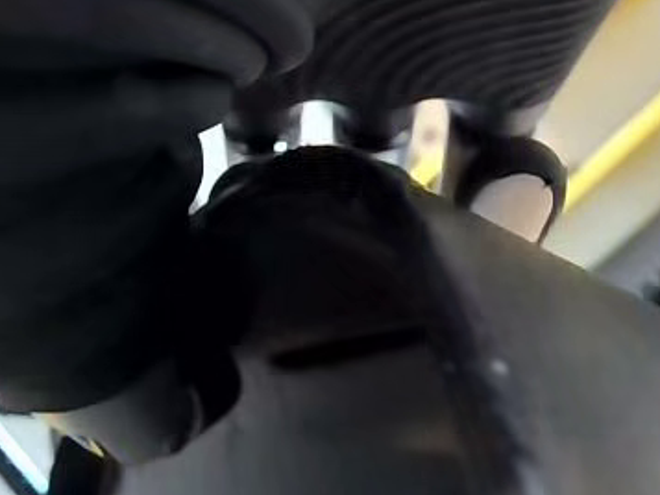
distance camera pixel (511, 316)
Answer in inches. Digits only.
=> 2.3
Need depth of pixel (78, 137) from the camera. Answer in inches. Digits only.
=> 2.0
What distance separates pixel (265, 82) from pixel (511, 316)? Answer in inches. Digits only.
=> 2.0
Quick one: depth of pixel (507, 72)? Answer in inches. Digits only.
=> 3.4
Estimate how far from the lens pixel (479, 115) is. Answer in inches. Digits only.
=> 3.9
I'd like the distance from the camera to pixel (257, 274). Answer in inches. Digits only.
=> 3.2
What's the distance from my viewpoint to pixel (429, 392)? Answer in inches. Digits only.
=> 2.8
